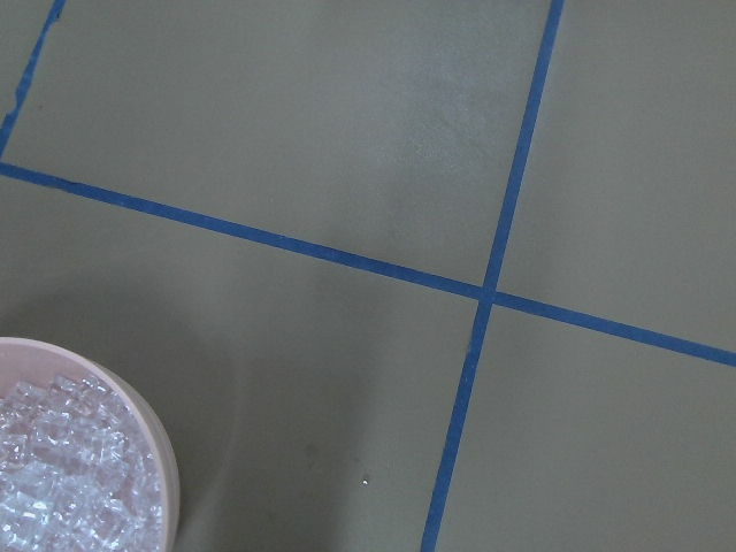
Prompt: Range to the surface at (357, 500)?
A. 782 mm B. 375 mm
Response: B

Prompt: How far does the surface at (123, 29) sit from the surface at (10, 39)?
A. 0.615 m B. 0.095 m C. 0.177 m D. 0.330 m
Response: B

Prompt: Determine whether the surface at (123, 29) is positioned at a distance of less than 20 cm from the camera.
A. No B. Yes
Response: A

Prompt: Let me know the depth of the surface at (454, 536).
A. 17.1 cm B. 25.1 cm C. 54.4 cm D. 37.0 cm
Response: D

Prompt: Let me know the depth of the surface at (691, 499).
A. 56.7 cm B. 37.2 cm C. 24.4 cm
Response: B

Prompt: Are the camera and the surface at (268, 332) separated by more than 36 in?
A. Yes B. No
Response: B

